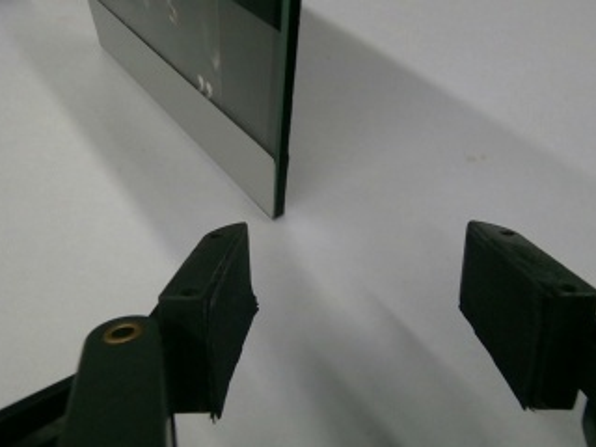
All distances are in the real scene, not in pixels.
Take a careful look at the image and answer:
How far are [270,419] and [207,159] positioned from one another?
0.11 metres

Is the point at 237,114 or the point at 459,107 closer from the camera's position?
the point at 237,114

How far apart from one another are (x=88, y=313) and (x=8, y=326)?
29 mm

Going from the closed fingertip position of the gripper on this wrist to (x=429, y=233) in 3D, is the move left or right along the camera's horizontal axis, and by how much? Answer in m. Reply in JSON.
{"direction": "right", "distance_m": 0.034}

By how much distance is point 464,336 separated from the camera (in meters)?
0.13

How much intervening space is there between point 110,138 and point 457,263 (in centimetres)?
16.3

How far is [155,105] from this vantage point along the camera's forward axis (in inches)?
7.99

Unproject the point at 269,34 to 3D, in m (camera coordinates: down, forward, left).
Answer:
(-0.050, 0.108, 0.007)

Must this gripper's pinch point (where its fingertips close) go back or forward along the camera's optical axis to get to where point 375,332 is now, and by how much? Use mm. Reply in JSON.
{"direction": "forward", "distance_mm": 22}

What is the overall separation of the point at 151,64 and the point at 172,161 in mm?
45

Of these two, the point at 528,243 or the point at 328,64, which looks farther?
the point at 328,64

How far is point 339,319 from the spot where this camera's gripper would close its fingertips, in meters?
0.04

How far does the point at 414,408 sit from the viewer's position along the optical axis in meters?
0.12

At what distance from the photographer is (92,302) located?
15.0 centimetres

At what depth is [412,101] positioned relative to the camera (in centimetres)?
18.8

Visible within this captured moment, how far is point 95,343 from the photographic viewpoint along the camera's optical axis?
65 mm

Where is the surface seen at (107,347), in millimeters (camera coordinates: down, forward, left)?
(19, 64, 29)

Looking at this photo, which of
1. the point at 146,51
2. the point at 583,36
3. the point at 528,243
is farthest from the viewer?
the point at 583,36

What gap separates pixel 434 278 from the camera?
141 mm

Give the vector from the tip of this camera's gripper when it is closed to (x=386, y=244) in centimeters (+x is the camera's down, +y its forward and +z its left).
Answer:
(0.2, 3.8, -1.8)

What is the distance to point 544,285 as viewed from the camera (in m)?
0.07

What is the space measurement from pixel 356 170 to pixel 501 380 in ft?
0.31

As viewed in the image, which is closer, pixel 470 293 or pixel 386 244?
pixel 470 293

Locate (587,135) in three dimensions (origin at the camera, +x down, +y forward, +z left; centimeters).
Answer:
(-3.9, 16.9, -12.7)

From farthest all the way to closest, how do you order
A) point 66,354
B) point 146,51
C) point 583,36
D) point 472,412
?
point 583,36 → point 146,51 → point 66,354 → point 472,412

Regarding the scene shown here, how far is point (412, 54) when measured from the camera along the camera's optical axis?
0.21 metres
